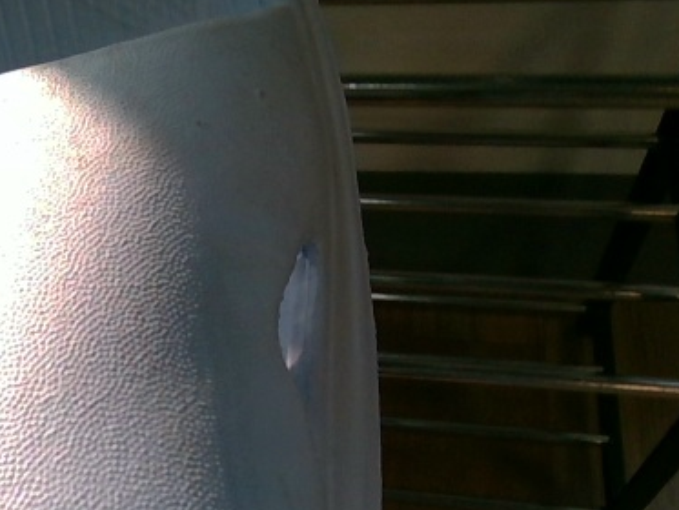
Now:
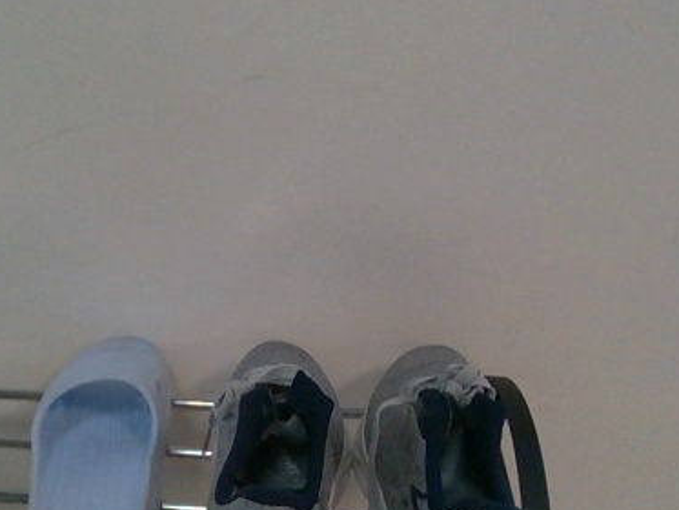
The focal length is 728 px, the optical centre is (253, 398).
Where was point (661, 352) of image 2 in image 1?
out of view
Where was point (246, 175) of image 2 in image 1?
out of view
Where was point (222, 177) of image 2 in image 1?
out of view
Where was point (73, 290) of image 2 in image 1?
out of view
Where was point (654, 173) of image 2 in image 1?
out of view
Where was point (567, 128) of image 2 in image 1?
out of view
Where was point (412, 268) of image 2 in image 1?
out of view
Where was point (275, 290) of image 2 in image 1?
out of view
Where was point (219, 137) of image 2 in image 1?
out of view
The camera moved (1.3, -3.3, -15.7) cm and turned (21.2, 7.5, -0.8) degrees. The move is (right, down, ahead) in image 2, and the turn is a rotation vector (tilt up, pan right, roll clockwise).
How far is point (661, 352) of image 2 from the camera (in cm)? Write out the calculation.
In image 1: out of view, so can't triangulate
Depth: about 54.9 cm
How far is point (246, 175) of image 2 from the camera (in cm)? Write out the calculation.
In image 1: out of view, so can't triangulate
Depth: about 49.2 cm
